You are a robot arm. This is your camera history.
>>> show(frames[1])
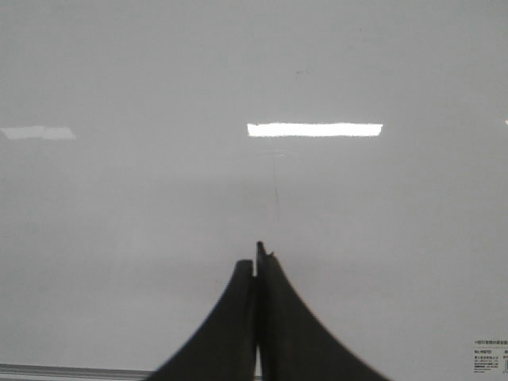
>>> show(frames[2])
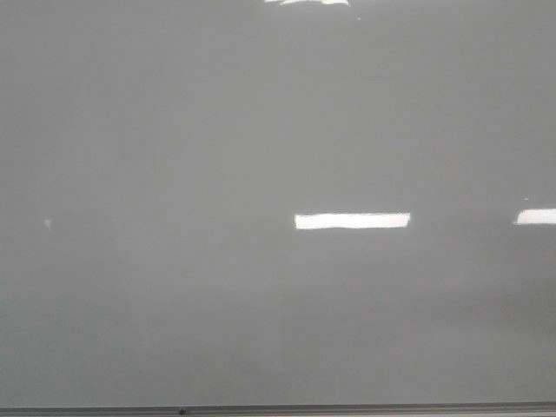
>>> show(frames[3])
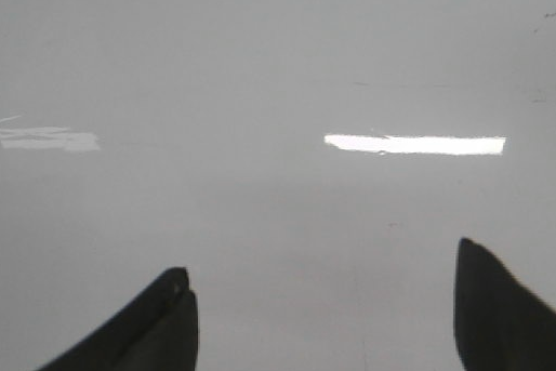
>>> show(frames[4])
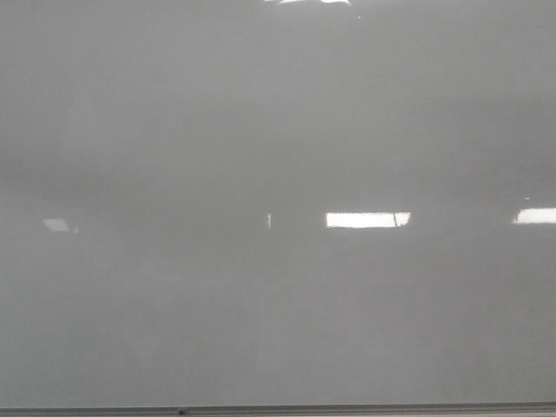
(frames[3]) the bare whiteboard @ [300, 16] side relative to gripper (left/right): left
